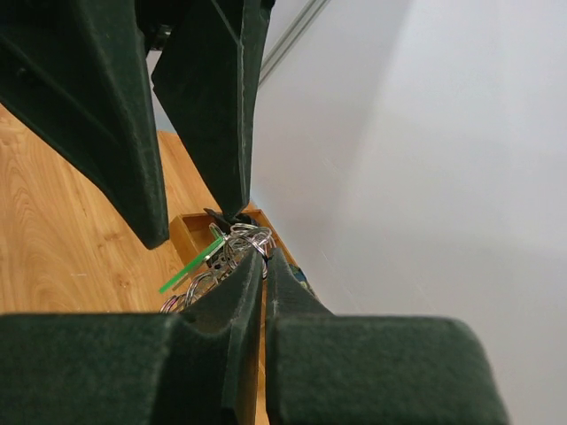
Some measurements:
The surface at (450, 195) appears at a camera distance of 69.0cm.
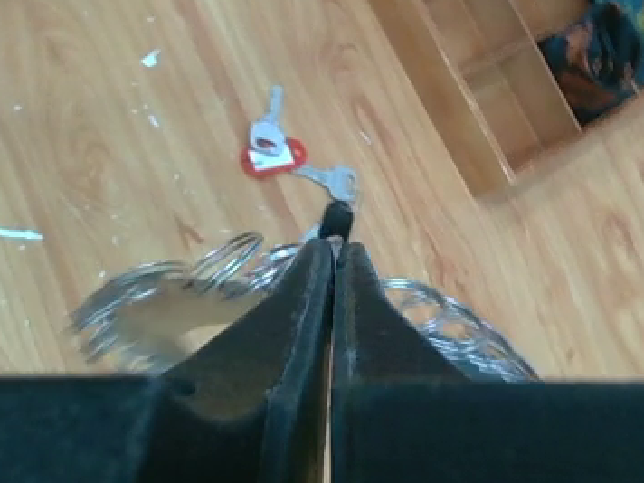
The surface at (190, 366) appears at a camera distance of 8.6cm.
